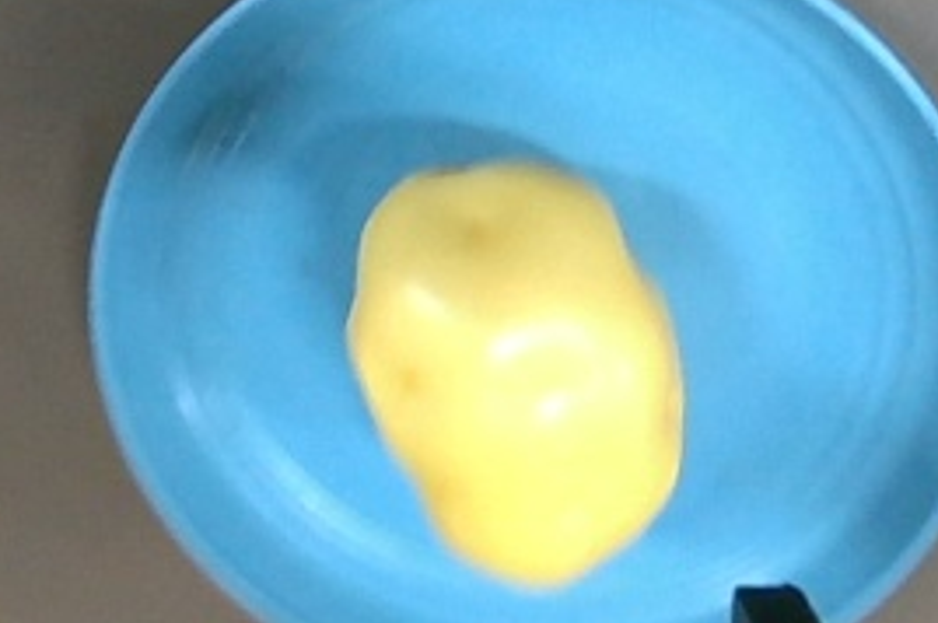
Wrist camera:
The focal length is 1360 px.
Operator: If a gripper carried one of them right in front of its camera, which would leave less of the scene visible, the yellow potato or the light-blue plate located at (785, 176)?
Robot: The light-blue plate.
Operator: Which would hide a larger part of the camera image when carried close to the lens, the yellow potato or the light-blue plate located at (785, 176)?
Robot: The light-blue plate.
